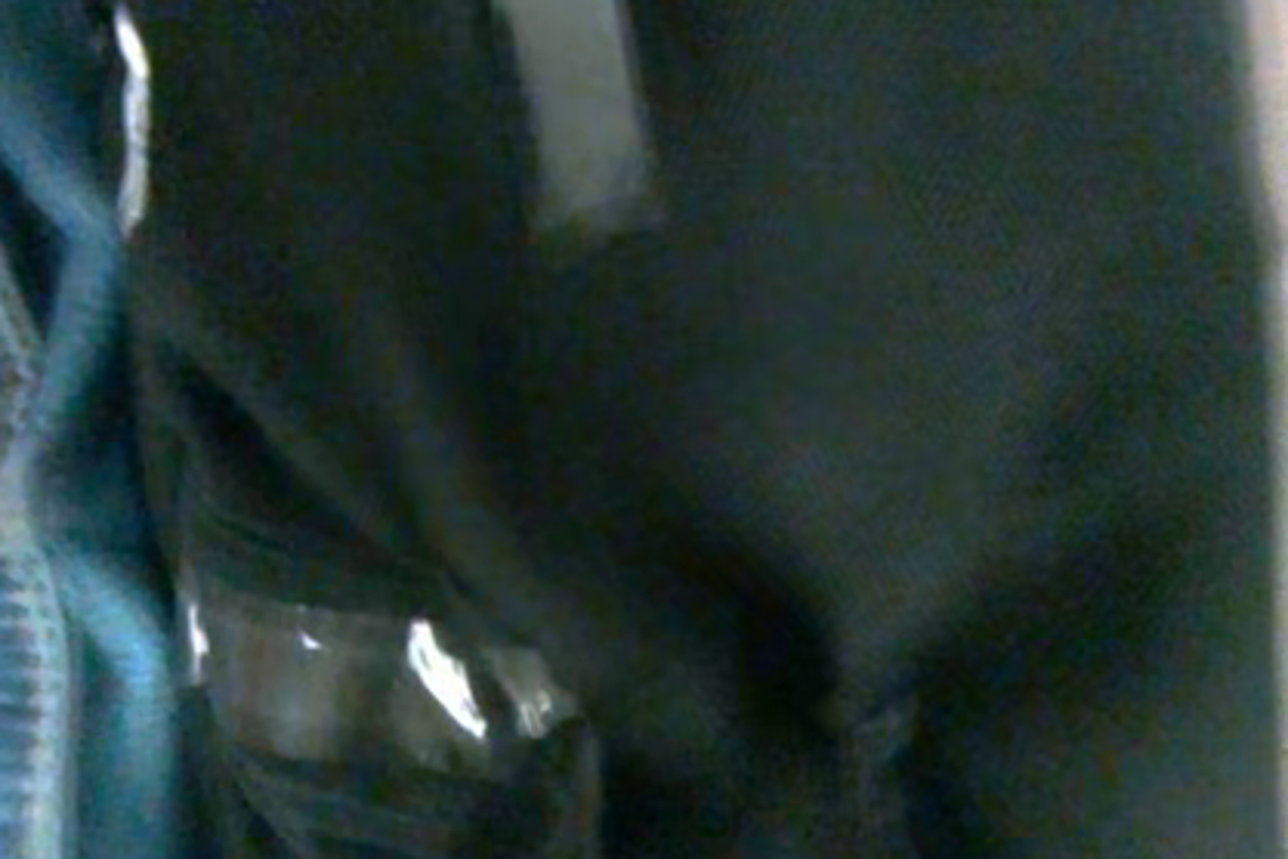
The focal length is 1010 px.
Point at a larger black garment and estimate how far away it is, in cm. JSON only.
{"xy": [816, 449], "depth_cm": 14.3}
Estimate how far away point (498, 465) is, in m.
0.135
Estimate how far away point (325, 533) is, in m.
0.132
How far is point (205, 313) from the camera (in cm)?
12.5
